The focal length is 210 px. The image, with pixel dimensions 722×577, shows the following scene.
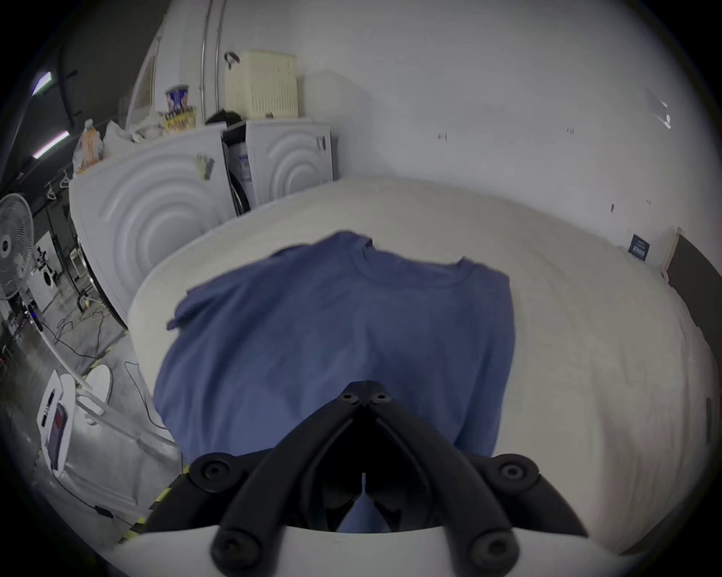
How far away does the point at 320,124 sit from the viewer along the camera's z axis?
89.6 centimetres

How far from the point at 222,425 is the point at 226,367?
2.45 inches

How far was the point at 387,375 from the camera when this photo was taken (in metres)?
0.17

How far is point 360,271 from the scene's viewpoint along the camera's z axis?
303mm

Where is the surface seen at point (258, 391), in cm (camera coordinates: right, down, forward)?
(-9.2, 9.3, 16.5)

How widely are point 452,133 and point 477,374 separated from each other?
1.12 m

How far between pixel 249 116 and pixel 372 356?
1233 millimetres

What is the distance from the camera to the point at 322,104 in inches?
39.84

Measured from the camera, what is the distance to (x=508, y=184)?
0.81 metres

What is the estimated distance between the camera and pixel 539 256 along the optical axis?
0.35 m

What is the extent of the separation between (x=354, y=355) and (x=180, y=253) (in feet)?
1.71

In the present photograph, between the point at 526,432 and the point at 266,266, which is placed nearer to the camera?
the point at 526,432

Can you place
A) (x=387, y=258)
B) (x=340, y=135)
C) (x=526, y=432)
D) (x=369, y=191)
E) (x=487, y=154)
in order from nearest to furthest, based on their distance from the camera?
(x=526, y=432) → (x=387, y=258) → (x=369, y=191) → (x=487, y=154) → (x=340, y=135)

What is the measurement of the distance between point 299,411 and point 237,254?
345 millimetres

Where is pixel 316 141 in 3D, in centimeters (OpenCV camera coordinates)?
(-23.1, -76.3, 91.9)

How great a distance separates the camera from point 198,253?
1.306 ft

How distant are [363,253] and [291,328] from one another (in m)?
0.17

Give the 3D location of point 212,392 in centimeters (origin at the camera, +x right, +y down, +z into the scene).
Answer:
(-14.3, 10.0, 15.8)

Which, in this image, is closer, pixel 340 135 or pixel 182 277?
pixel 182 277

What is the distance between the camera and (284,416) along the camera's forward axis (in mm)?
148

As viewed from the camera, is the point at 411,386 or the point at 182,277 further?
the point at 182,277

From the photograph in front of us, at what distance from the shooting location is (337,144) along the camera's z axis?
3.765 feet

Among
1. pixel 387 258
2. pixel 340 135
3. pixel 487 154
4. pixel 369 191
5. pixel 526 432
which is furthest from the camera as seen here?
pixel 340 135
